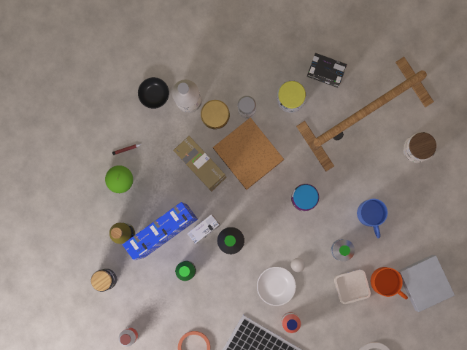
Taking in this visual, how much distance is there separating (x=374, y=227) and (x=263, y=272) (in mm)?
348

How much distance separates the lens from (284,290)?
3623 millimetres

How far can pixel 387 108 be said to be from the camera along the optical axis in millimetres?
3648

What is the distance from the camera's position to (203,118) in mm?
3620

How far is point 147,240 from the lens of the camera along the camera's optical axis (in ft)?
10.876

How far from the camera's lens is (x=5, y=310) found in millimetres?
3637

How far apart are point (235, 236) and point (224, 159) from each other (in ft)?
0.932

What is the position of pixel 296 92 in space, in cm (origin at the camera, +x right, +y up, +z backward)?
(18.1, 23.5, -354.9)

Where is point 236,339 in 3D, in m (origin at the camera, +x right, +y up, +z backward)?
(0.007, -0.478, -3.606)

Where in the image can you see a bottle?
[290, 322]

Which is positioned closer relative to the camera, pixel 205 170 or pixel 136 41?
pixel 205 170

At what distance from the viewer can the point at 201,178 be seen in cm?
342.7

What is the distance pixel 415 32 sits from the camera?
3658mm

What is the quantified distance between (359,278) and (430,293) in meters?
0.216

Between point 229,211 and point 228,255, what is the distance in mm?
128

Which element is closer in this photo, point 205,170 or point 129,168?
point 205,170

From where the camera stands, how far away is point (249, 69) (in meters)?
3.660
